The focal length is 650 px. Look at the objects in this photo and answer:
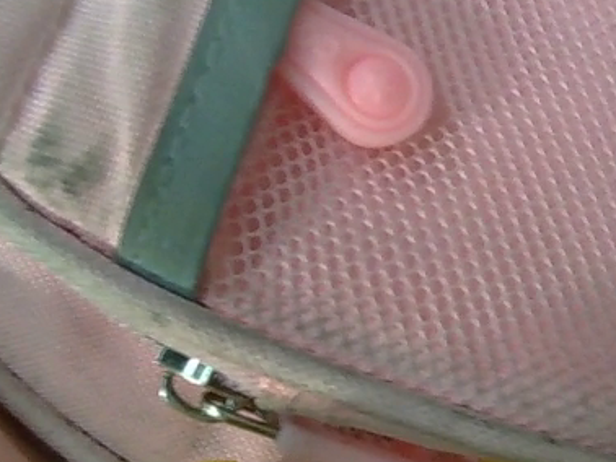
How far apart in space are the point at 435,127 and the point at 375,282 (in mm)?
21

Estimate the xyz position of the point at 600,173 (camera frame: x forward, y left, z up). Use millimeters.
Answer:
(81, -37, 7)

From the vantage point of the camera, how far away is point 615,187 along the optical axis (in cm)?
8.0

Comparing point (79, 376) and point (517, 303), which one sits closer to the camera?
point (517, 303)

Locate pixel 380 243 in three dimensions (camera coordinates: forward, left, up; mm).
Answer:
(79, -9, -2)

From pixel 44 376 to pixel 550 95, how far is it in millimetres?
85

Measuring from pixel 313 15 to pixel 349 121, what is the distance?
0.014 metres

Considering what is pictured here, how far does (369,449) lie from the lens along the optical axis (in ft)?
0.282

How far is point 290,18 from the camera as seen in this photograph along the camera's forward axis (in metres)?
0.082

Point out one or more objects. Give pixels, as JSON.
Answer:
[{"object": "small metal zip slider", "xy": [211, 400]}, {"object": "mesh pocket", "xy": [602, 152]}]

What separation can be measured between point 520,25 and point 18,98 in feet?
0.228

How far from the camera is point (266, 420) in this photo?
8.7 centimetres

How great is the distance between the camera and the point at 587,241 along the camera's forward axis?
3.12 inches

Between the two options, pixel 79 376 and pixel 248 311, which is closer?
pixel 248 311

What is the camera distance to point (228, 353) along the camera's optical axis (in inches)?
3.03

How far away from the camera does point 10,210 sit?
8.6 centimetres

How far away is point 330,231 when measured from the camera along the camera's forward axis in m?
0.080
